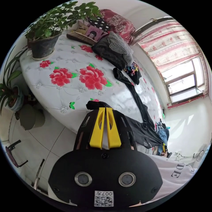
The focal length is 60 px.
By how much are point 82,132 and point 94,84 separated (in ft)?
1.232

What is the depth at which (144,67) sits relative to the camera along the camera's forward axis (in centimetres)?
147.7

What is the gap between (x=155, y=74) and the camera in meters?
1.440

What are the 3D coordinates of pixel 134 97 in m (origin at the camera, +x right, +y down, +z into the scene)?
(0.309, -0.118, 0.645)

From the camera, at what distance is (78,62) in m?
0.364

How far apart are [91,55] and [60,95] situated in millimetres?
464

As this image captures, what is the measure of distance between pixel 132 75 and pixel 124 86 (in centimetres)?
29.4

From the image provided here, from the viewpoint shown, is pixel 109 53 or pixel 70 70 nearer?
pixel 70 70

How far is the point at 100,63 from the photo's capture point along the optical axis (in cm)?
48.8

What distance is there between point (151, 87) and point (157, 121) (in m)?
0.933

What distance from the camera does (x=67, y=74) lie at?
0.992ft

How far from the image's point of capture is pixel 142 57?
1268 millimetres

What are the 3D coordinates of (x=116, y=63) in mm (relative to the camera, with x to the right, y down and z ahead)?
(106, -483, 580)

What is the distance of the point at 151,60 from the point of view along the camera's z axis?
1200 mm

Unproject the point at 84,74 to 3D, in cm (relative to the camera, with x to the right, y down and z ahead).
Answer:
(-15.0, -22.4, 37.1)

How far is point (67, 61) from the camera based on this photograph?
313 millimetres

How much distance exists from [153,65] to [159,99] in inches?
50.20

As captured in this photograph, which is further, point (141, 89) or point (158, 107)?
point (158, 107)

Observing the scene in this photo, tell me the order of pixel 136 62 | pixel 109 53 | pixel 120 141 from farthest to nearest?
pixel 136 62
pixel 109 53
pixel 120 141

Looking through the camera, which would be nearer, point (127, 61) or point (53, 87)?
point (53, 87)

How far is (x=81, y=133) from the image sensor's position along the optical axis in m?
0.071

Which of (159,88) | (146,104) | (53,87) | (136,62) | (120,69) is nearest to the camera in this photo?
(53,87)

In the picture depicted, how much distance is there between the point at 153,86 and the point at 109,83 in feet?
6.668
